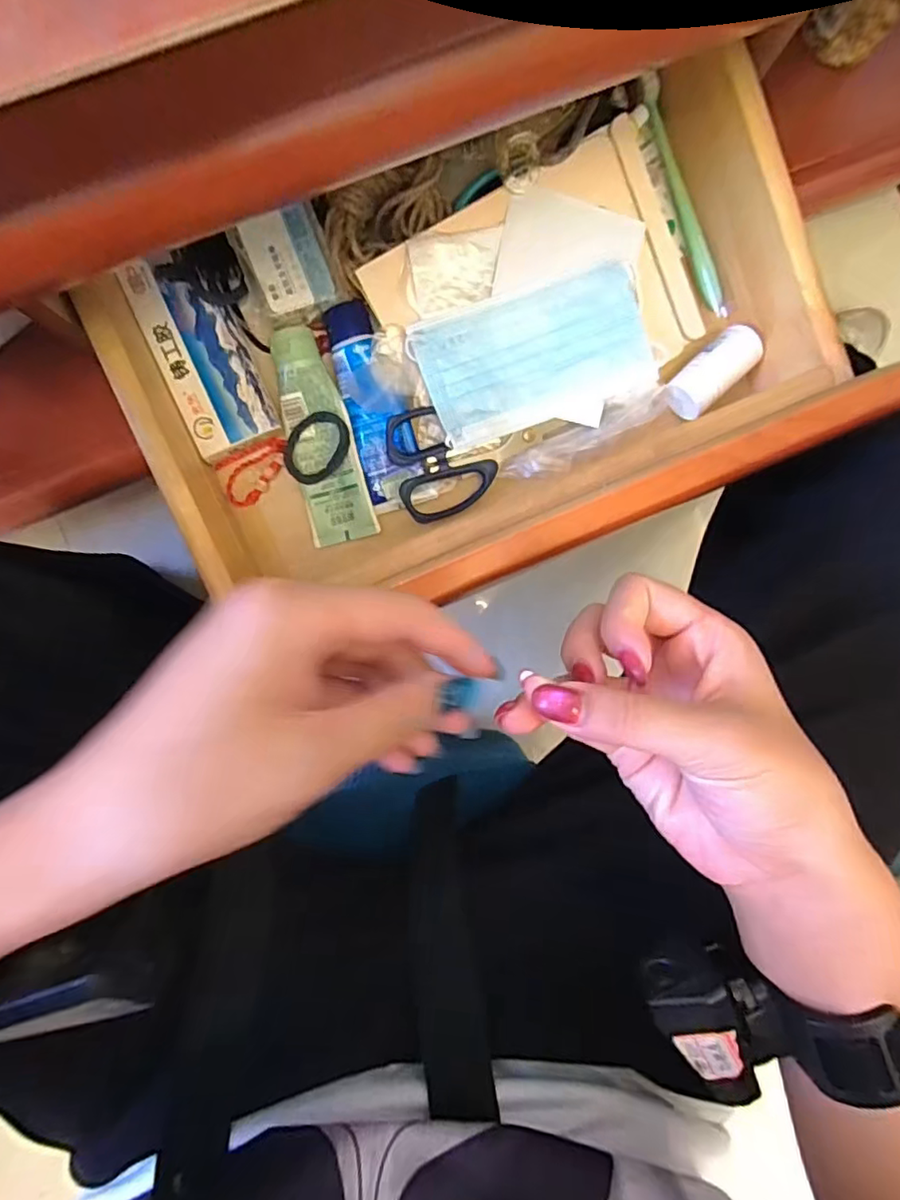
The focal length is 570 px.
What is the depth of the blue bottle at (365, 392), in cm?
42.7
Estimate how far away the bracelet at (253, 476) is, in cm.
43.6
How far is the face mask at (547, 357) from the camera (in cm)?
42.1
